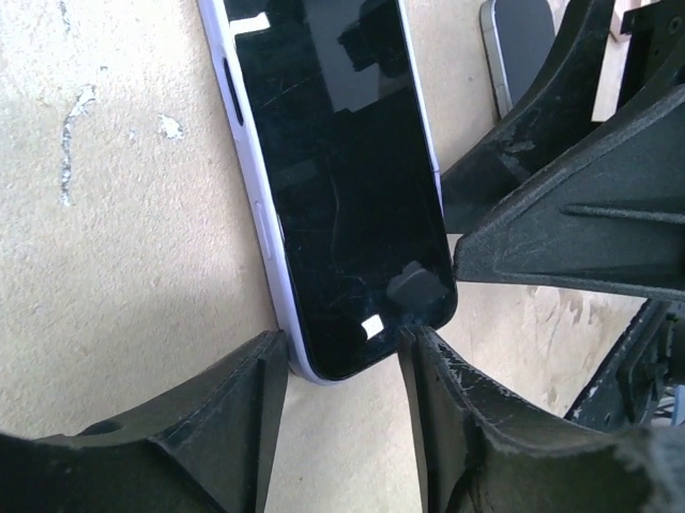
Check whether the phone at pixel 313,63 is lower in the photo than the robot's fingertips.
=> no
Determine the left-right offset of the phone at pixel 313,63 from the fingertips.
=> 1.1cm left
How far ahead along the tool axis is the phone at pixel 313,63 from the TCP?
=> 6.5cm
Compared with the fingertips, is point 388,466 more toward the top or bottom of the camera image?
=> bottom
